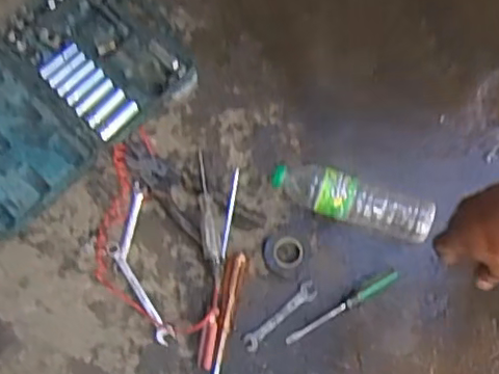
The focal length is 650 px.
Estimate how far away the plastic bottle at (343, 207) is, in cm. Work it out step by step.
Opposite edges: (272, 173), (432, 228)
Physical span across the line of sight: about 23.5 cm
Span in pixels = sqrt((432 - 272)^2 + (228 - 173)^2) = 169 px
Depth = focal length * physical span / span in pixels = 650 * 23.5 / 169 = 90.4 cm
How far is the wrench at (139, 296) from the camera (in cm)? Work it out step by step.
Opposite edges: (111, 253), (169, 342)
Physical span across the line of sight: about 14.4 cm
Span in pixels = sqrt((169 - 111)^2 + (342 - 253)^2) = 106 px
Depth = focal length * physical span / span in pixels = 650 * 14.4 / 106 = 88.3 cm
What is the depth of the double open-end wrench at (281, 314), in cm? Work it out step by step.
Opposite edges: (245, 348), (313, 285)
Physical span across the line of sight: about 12.7 cm
Span in pixels = sqrt((313 - 245)^2 + (348 - 285)^2) = 93 px
Depth = focal length * physical span / span in pixels = 650 * 12.7 / 93 = 88.8 cm
